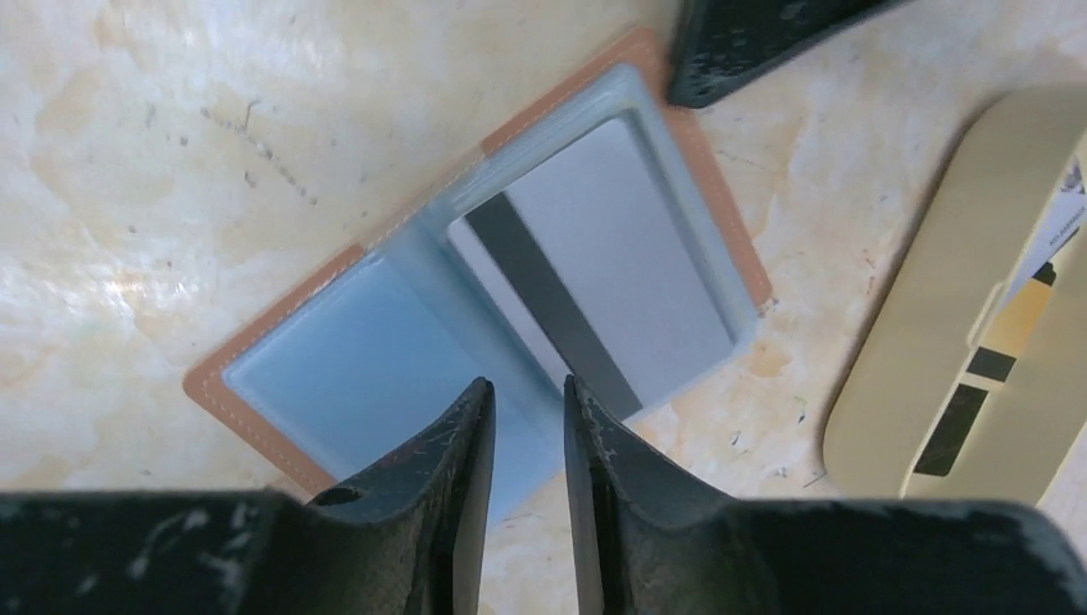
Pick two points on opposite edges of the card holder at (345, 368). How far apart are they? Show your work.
True size: about 16.5 cm
Opposite edges: (294, 479), (717, 167)
Size in the image = sqrt((717 - 294)^2 + (479 - 167)^2) = 526 px
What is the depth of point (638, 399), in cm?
17.9
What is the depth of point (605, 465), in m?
0.087
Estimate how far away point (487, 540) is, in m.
0.197
